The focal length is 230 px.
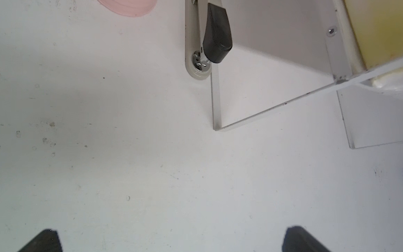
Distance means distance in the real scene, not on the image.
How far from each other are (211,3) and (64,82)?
0.19 meters

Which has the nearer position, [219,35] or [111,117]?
[111,117]

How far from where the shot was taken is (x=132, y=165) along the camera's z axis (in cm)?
23.8

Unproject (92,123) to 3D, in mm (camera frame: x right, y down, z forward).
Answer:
(-110, -3, 224)

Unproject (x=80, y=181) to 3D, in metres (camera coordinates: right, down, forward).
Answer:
(-0.112, 0.047, 0.209)

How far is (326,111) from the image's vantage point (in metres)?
0.44

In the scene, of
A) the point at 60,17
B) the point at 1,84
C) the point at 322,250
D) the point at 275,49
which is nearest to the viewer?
the point at 322,250

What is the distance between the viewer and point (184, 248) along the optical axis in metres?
0.25

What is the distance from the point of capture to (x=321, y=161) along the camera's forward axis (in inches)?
15.67

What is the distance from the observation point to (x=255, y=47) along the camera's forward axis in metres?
0.38

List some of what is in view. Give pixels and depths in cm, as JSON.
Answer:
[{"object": "stapler", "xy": [207, 19], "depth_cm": 27.4}]

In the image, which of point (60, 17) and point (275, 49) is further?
point (275, 49)

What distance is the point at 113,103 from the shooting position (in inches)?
9.43

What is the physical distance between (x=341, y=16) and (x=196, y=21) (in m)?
0.17

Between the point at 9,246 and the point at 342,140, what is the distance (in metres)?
0.48

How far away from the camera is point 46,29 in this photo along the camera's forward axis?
0.712 feet

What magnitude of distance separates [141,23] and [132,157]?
0.16m

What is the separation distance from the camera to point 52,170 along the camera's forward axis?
199 mm
